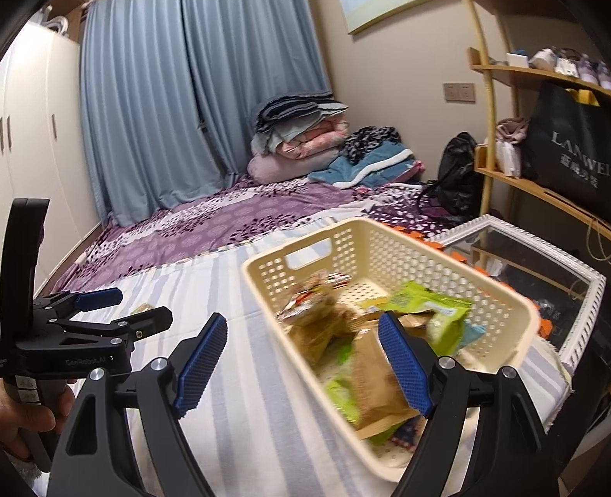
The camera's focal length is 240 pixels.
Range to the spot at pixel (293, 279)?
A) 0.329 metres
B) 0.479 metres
A
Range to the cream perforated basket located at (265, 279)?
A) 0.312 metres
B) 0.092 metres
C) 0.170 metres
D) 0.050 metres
A
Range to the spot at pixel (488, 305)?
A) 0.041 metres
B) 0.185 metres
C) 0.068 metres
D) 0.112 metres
B
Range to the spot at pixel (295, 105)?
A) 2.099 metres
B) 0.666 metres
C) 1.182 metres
C
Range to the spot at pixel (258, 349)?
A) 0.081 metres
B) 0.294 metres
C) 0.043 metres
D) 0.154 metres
B
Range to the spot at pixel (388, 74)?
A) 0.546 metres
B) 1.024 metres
B
